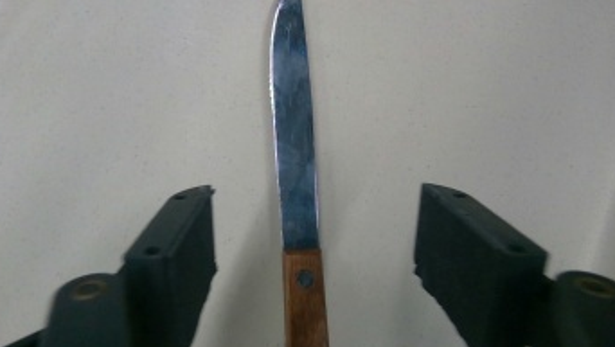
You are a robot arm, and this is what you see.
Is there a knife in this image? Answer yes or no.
Yes

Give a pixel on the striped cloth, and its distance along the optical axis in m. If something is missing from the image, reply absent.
absent

